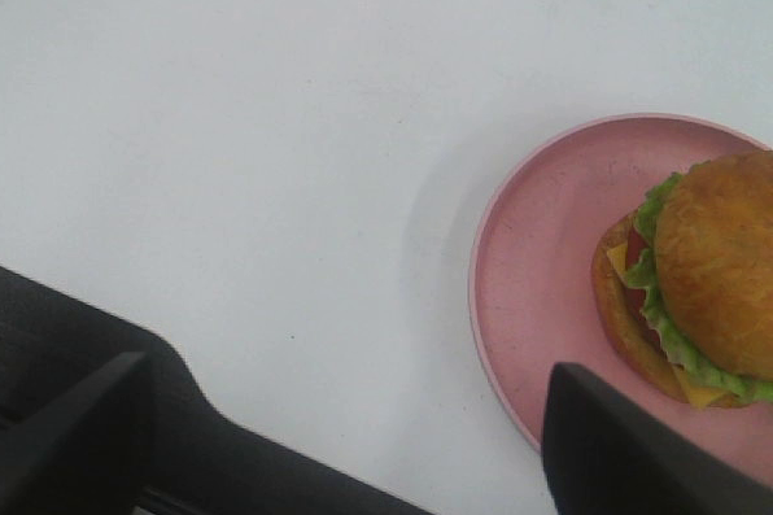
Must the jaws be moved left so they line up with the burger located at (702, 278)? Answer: no
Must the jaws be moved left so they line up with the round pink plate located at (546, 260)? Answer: no
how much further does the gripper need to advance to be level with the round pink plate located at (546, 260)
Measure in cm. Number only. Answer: 20.9
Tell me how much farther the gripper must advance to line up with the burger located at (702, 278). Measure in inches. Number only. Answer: 5.3
